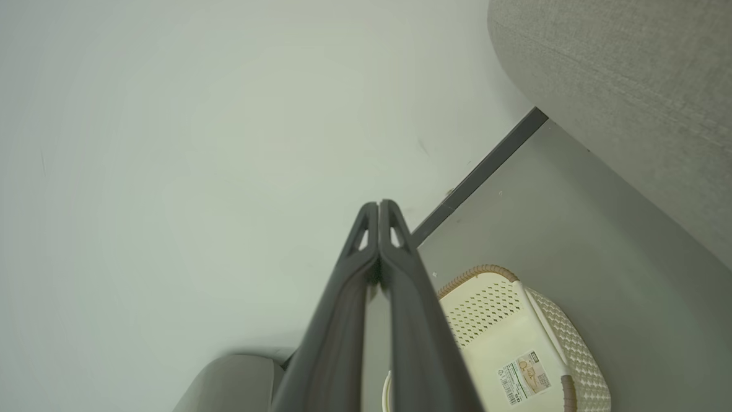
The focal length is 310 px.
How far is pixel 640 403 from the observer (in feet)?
1.12

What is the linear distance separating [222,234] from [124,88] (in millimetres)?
373

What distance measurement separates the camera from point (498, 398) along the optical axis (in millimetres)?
481

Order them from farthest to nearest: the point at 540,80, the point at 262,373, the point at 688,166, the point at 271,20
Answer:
the point at 262,373 → the point at 271,20 → the point at 540,80 → the point at 688,166

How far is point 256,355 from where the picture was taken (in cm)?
116.9

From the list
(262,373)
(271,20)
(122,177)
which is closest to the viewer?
(271,20)

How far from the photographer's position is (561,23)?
20.3 centimetres

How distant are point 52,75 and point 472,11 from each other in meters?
0.65

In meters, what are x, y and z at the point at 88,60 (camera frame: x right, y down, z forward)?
(-0.409, -0.215, 0.427)

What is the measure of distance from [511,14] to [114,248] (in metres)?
0.87

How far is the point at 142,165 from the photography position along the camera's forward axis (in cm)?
57.0

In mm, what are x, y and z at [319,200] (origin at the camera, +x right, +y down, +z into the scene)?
(-105, -12, 699)

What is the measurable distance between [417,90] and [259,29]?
0.895ft

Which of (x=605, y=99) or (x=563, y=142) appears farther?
(x=563, y=142)

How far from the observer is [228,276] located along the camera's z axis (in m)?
0.86

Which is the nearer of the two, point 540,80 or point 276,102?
point 540,80

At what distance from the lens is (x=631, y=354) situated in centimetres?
36.5

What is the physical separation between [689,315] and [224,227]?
2.635 feet

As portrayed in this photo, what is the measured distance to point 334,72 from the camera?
0.50 m

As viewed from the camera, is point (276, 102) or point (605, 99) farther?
point (276, 102)

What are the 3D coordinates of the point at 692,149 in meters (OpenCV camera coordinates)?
(0.157, -0.027, 0.140)

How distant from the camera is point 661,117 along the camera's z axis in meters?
0.15

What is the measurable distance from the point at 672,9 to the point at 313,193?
23.93 inches
